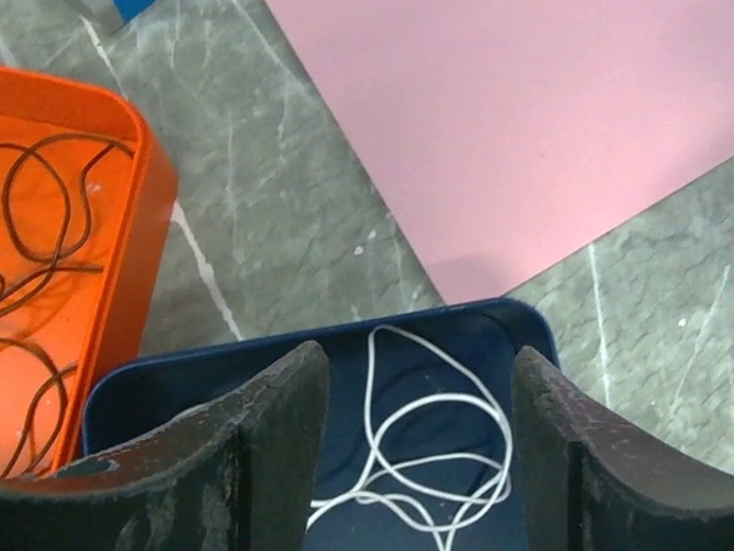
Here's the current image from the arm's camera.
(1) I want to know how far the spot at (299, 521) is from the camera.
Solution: 12.6 cm.
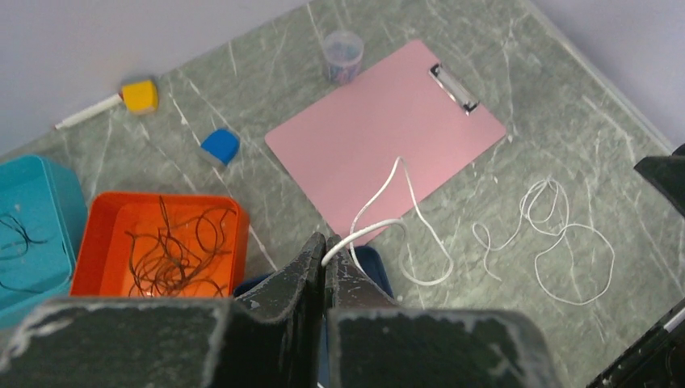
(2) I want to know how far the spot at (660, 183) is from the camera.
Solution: 23.1 cm.
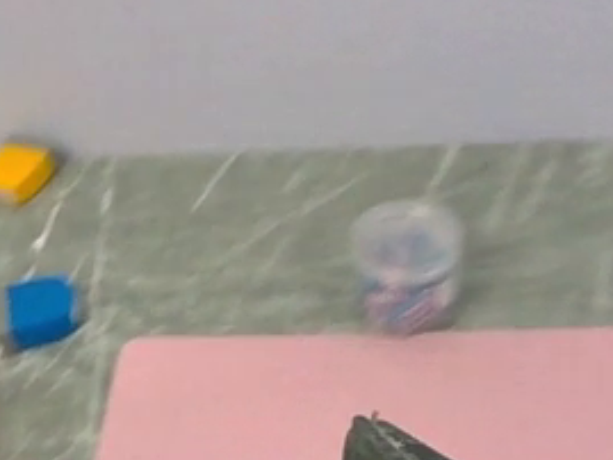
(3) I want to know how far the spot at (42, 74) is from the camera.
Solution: 69.7 cm.
